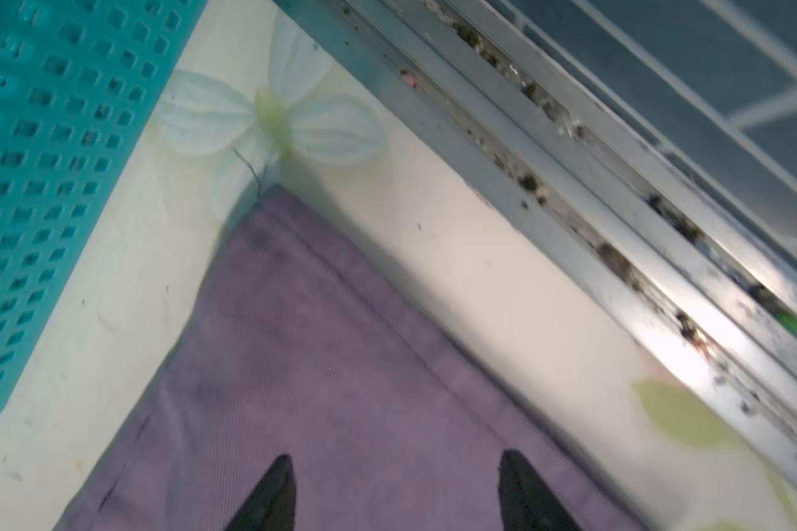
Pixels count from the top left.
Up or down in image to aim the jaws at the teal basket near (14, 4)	up
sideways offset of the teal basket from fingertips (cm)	9.9 left
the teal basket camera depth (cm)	10.3
